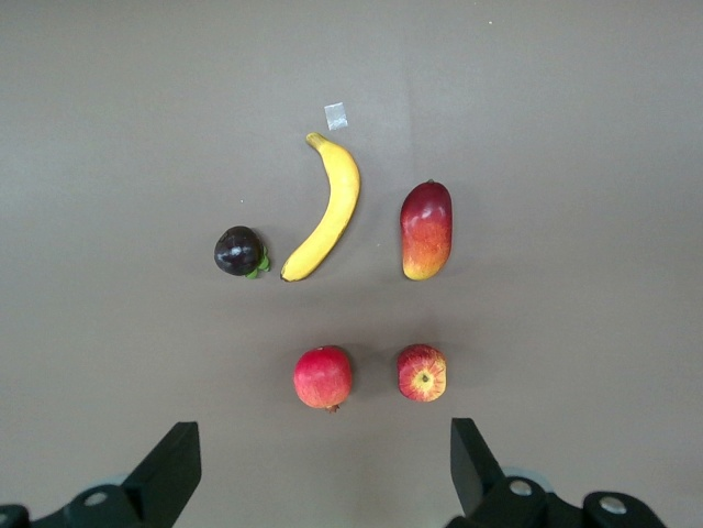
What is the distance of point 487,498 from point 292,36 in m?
0.547

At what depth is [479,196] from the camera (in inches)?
21.45

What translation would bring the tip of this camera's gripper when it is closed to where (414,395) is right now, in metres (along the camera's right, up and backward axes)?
(0.085, -0.097, -0.371)

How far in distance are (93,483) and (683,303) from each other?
0.887m

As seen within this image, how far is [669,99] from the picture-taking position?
1.687 ft

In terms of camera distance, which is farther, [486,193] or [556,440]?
[556,440]

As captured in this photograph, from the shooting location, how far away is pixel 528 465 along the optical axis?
24.13 inches

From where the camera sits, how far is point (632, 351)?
0.574 meters

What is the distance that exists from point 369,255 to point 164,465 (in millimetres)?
456

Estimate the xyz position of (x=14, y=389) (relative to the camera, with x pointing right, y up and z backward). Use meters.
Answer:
(-0.502, -0.179, -0.623)

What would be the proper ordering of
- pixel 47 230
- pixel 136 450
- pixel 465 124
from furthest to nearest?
1. pixel 136 450
2. pixel 47 230
3. pixel 465 124

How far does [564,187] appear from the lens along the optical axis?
0.537m

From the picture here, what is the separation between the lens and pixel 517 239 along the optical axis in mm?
552

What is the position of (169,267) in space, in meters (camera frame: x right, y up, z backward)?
(-0.253, 0.001, -0.579)

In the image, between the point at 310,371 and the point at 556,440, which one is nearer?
the point at 310,371

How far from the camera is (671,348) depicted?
57.0 cm

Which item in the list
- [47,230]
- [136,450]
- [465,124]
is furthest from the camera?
[136,450]

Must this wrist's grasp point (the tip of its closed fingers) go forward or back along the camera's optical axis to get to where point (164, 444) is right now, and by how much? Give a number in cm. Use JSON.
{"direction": "back", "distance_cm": 2.8}

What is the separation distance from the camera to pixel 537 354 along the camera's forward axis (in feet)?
1.903

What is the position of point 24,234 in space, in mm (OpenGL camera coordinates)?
(-453, 46, -578)

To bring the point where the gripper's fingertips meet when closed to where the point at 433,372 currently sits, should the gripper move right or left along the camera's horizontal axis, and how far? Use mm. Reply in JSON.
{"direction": "right", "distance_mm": 109}

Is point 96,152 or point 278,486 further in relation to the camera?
point 278,486

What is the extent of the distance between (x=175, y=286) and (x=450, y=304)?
14.84 inches

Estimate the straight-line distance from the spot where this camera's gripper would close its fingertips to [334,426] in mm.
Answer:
479

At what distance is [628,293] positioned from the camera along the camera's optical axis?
558mm

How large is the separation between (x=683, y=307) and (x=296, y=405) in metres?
0.542

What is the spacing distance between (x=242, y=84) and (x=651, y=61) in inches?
19.66
